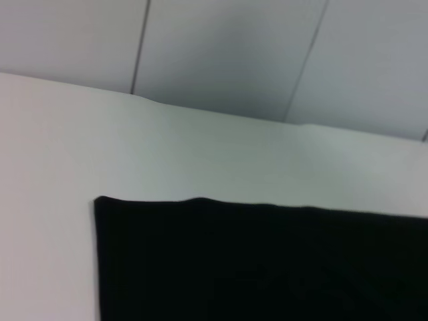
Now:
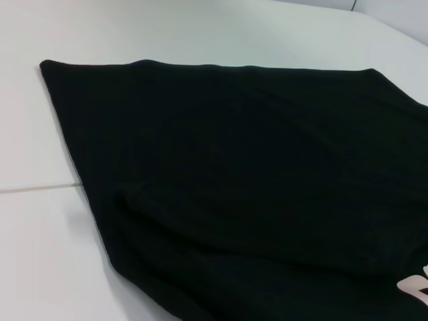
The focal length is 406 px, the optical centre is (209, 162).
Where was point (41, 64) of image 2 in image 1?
[95, 200]
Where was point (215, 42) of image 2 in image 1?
[273, 176]
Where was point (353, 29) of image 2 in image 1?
[424, 163]
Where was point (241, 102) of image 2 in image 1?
[297, 255]
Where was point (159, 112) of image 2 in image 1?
[205, 265]
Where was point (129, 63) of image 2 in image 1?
[183, 201]
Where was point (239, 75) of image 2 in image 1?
[297, 219]
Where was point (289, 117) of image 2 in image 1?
[353, 279]
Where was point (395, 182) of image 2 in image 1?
out of view
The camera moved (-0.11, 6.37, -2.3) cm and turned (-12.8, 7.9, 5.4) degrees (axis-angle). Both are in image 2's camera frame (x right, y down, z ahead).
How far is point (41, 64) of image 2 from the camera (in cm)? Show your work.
Match in image 1: (95, 200)
Lens distortion: small
Corrected for the turn = (95, 200) rotated by (12.8, -7.9, -5.4) degrees = (31, 122)
Parallax in y = 122 - 64 = 58 px
Pixels from centre = 122 - 162 = -40 px
Depth = (focal length * move down - pixels from centre * move ahead) / parallax = (406 * 6.37 - (-40) * (-2.3)) / 58 = (2586.22 - 92) / 58 = 2494.22 / 58 = 43.0 cm
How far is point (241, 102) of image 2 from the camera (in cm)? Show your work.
Match in image 1: (297, 255)
Lens distortion: small
Corrected for the turn = (297, 255) rotated by (12.8, -7.9, -5.4) degrees = (242, 156)
Parallax in y = 156 - 102 = 54 px
Pixels from centre = 156 - 162 = -6 px
Depth = (focal length * move down - pixels from centre * move ahead) / parallax = (406 * 6.37 - (-6) * (-2.3)) / 54 = (2586.22 - 13.8) / 54 = 2572.42 / 54 = 47.6 cm
